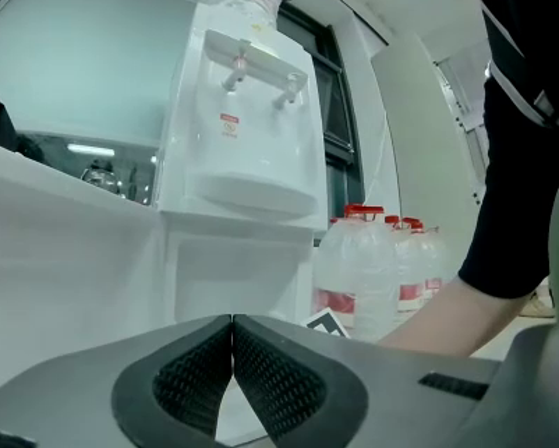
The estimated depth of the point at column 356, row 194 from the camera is 61 in.
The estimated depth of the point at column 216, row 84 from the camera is 13 in.
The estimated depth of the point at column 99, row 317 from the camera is 6 in.
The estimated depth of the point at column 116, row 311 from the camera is 7 in.
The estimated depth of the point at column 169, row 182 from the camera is 9 in.
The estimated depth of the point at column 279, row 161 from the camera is 15 in.
